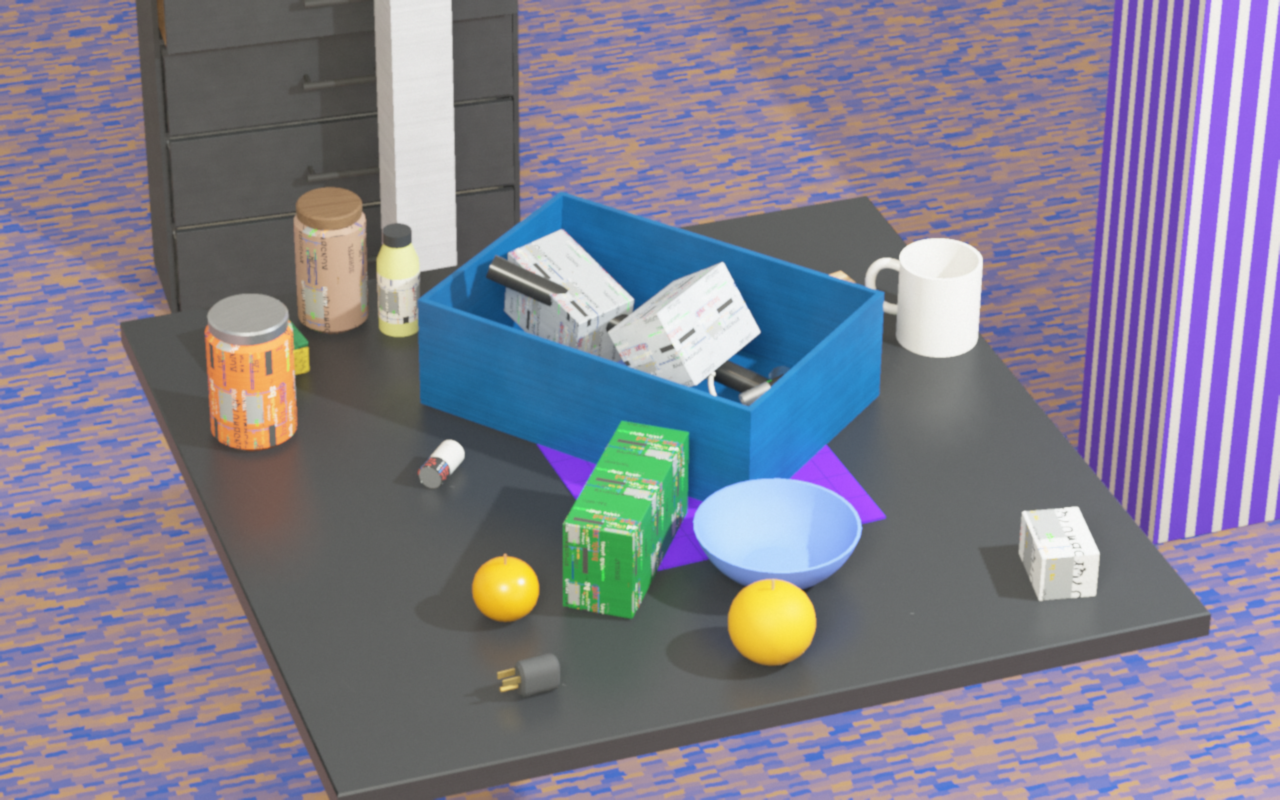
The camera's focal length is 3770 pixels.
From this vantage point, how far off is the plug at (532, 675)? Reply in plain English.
Estimated at 11.0 feet.
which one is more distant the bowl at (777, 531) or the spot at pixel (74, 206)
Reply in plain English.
It's the spot at pixel (74, 206).
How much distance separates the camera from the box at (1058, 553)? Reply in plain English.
I'd estimate 11.4 feet.
